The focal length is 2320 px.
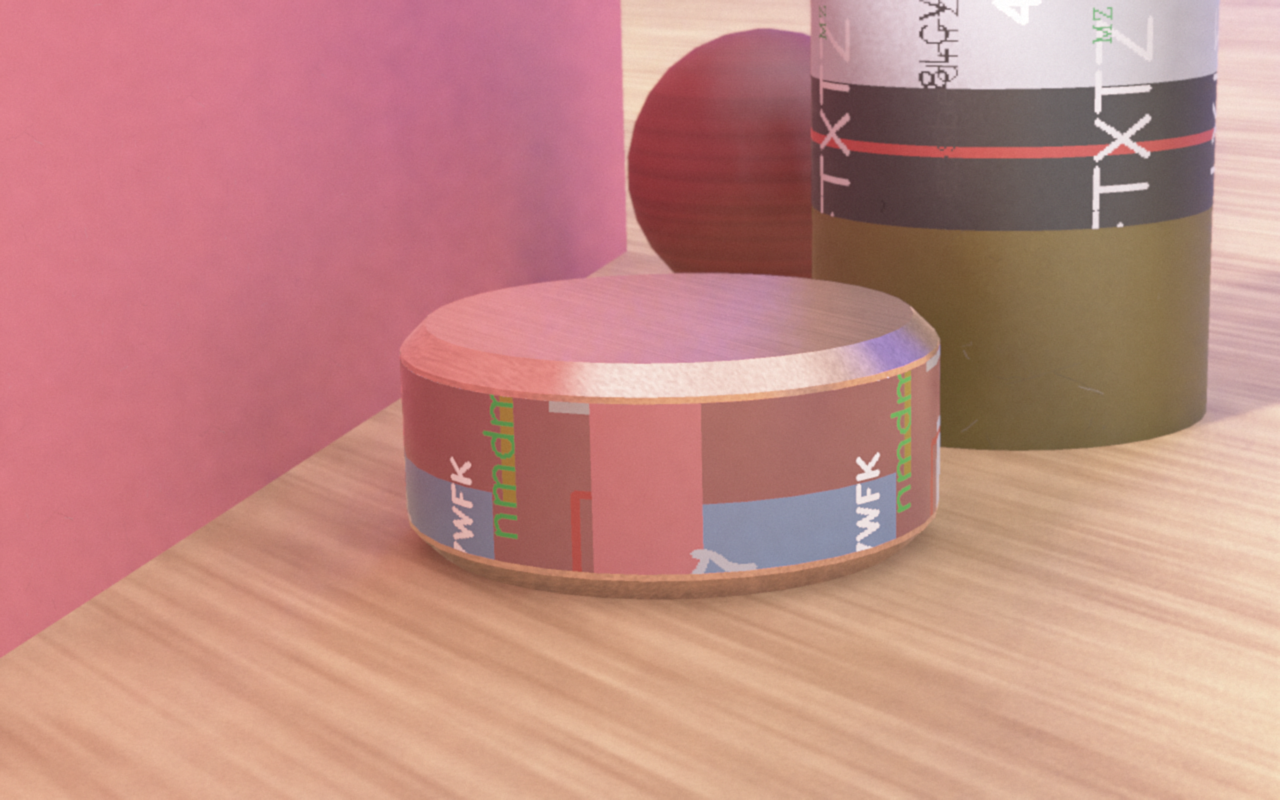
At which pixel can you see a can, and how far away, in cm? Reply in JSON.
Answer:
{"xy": [671, 433], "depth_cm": 32.7}

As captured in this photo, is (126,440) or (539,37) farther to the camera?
(539,37)

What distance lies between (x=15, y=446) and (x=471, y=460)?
6.5 cm

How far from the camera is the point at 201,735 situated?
0.943ft

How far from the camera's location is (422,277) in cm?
48.4

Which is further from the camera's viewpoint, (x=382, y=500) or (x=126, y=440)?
(x=382, y=500)

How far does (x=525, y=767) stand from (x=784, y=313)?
113mm

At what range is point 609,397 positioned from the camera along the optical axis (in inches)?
12.89

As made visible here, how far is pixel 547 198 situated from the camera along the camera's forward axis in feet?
1.883

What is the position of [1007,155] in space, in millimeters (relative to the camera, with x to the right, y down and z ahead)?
(64, -43, 407)

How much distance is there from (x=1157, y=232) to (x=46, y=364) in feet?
0.653

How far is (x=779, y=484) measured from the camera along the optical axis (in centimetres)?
33.2

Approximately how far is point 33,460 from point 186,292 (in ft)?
0.181

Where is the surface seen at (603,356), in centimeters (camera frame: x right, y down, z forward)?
(-0.5, -0.6, 33.5)

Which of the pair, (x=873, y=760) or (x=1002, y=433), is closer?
(x=873, y=760)

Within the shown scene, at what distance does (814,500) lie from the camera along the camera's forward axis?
0.335 m

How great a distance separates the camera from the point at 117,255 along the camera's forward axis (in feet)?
1.144

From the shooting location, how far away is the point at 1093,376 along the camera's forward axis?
0.416 meters
